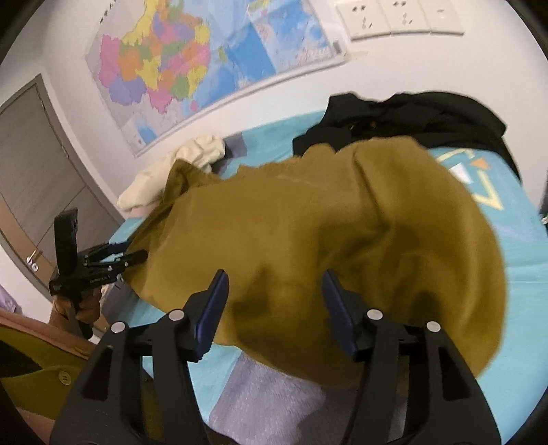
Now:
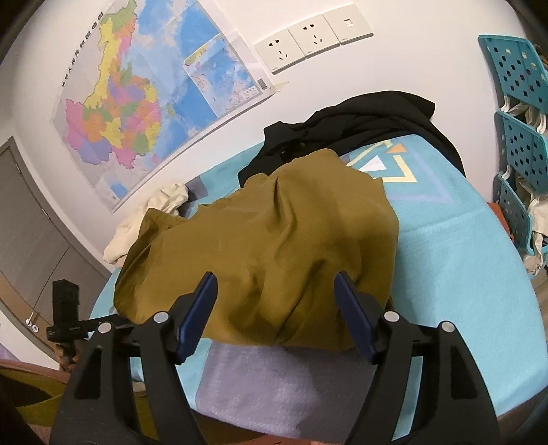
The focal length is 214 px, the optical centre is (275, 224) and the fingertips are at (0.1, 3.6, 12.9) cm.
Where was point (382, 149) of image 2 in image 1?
[464, 158]
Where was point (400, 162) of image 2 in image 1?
[485, 180]
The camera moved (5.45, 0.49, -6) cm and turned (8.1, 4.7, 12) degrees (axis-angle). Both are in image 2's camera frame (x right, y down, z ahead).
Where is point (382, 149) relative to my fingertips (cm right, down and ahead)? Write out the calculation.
In image 1: (464, 158)
Lens distortion: too large to triangulate
Depth by eye ≈ 28.2 cm
Right of the camera ≈ 16.4 cm
Down from the camera ≈ -11.5 cm
Offset = (right, down, depth) − fingertips = (16.4, -11.5, 28.2) − (0.1, 3.6, 12.9) = (16.3, -15.1, 15.3) cm
If I closed now, would that point be between the fingertips? no
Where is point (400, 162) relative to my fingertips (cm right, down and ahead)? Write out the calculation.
In image 1: (485, 180)
Lens distortion: too large to triangulate
Depth by eye ≈ 23.9 cm
Right of the camera ≈ 16.7 cm
Down from the camera ≈ -8.2 cm
Offset = (right, down, depth) − fingertips = (16.7, -8.2, 23.9) − (0.1, 3.6, 12.9) = (16.6, -11.8, 11.0) cm
If I closed now, would that point be between the fingertips? no
